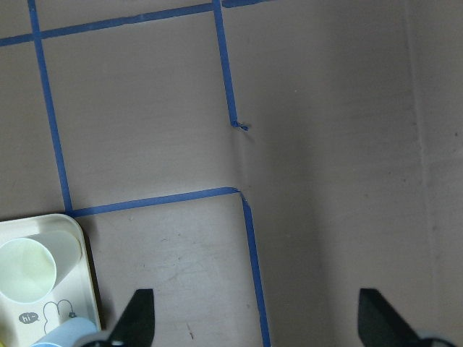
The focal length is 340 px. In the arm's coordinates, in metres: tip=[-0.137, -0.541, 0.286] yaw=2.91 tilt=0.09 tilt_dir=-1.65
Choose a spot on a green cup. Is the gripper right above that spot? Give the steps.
Green cup: pixel (26, 267)
Going straight down, the gripper lands at: (247, 212)
Offset right in the image ~ -0.296 m
Offset up in the image ~ -0.067 m
Image right, in the arm's axes = (cos(yaw), sin(yaw)) = (cos(2.91), sin(2.91)) = (-0.973, 0.230)
Image up, in the arm's axes = (-sin(yaw), cos(yaw)) = (-0.230, -0.973)
Move = offset right * image right + offset up * image up = -0.296 * (-0.973, 0.230) + (-0.067) * (-0.230, -0.973) = (0.303, -0.003) m
Target = tip + move = (-0.137, -0.541) + (0.303, -0.003) = (0.166, -0.544) m
Distance to move = sqrt(0.303**2 + (-0.003)**2) = 0.303 m
Lined up (within 0.02 m)? 0.303 >= 0.02, so no
